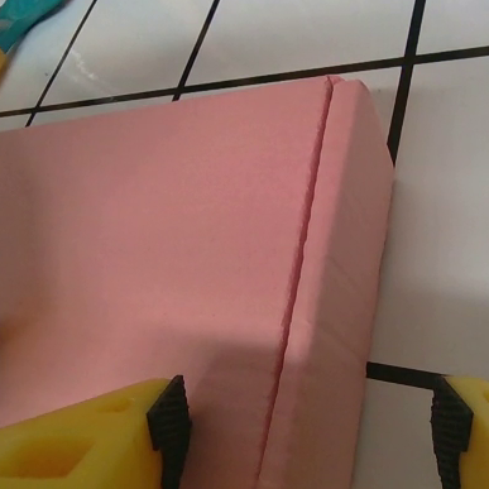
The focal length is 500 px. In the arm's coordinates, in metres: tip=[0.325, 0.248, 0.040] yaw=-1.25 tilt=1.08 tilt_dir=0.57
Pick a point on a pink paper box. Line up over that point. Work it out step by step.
Pink paper box: pixel (196, 238)
Going straight down, the gripper lands at: (310, 405)
Gap right in the picture ≈ -0.022 m
Gap up in the picture ≈ 0.036 m
Picture right, in the arm's axes = (cos(yaw), sin(yaw)) = (cos(-1.25), sin(-1.25)) = (0.315, -0.949)
Picture up, in the arm's axes = (-sin(yaw), cos(yaw)) = (0.949, 0.315)
Move = gap right · picture right + gap up · picture up = -0.022 · (0.315, -0.949) + 0.036 · (0.949, 0.315) = (0.027, 0.032) m
Goal = tip + move = (0.325, 0.248) + (0.027, 0.032) = (0.352, 0.280) m
Distance to move = √(0.027² + 0.032²) = 0.042 m
Lined up to begin with (within 0.02 m)? 0.042 ≥ 0.02, so no
